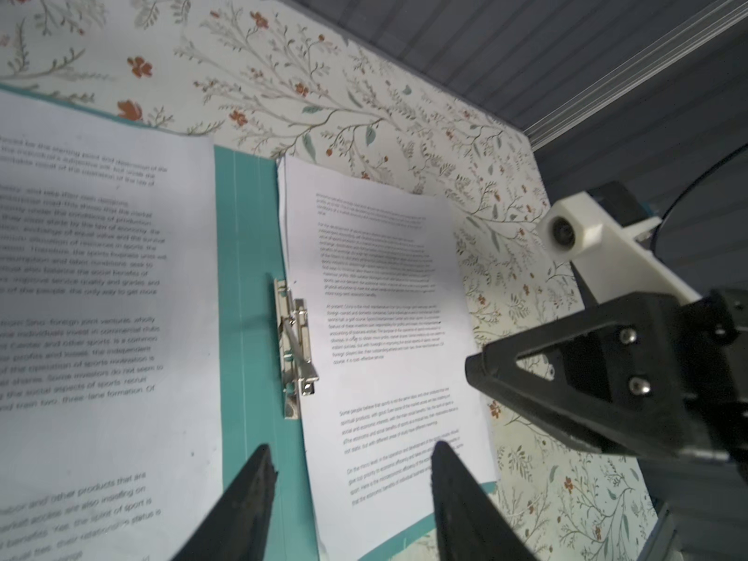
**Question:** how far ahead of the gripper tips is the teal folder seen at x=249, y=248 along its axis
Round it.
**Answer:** It's 17 centimeters.

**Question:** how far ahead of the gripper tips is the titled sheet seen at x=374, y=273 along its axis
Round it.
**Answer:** It's 22 centimeters.

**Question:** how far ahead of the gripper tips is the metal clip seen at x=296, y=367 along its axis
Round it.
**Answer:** It's 12 centimeters.

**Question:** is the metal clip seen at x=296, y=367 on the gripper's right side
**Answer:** No

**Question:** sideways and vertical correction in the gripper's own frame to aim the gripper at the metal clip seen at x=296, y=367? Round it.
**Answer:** It's 4 centimeters left and 7 centimeters down in the gripper's frame.

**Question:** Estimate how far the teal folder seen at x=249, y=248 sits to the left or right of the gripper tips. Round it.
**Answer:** 8 centimeters left or so.

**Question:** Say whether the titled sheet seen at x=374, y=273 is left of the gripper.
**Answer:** No

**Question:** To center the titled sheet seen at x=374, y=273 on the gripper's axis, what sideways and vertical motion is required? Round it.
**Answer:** Shift 3 centimeters right and 5 centimeters down.

